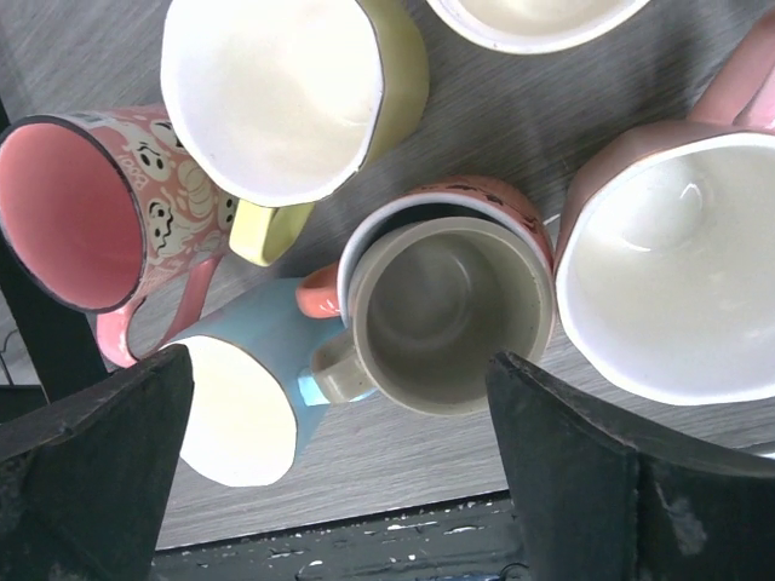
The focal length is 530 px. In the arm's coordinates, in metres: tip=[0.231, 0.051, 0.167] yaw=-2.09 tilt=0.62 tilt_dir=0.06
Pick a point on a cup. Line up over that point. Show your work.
Cup: pixel (712, 275)
Spot straight below the gripper: (365, 329)
Error right in the image ≈ 0.116 m
Error up in the image ≈ 0.002 m
Image right, in the arm's axes = (cos(yaw), sin(yaw)) = (cos(-2.09), sin(-2.09)) = (-0.496, -0.868)
Image up, in the arm's axes = (-sin(yaw), cos(yaw)) = (0.868, -0.496)
Move = error right * image right + error up * image up = 0.116 * (-0.496, -0.868) + 0.002 * (0.868, -0.496) = (-0.056, -0.102) m
Goal = tip + move = (0.231, 0.051) + (-0.056, -0.102) = (0.175, -0.051) m
Length of the move = sqrt((-0.056)^2 + (-0.102)^2) = 0.116 m
Lined up before the move (within 0.02 m)? 0.116 >= 0.02, so no
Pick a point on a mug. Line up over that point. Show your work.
Mug: pixel (114, 211)
Spot straight below the gripper: (365, 329)
Error right in the image ≈ -0.151 m
Error up in the image ≈ 0.017 m
Image right, in the arm's axes = (cos(yaw), sin(yaw)) = (cos(-2.09), sin(-2.09)) = (-0.496, -0.868)
Image up, in the arm's axes = (-sin(yaw), cos(yaw)) = (0.868, -0.496)
Move = error right * image right + error up * image up = -0.151 * (-0.496, -0.868) + 0.017 * (0.868, -0.496) = (0.090, 0.123) m
Goal = tip + move = (0.231, 0.051) + (0.090, 0.123) = (0.321, 0.174) m
Length of the move = sqrt(0.090^2 + 0.123^2) = 0.152 m
Lined up before the move (within 0.02 m)? 0.152 >= 0.02, so no
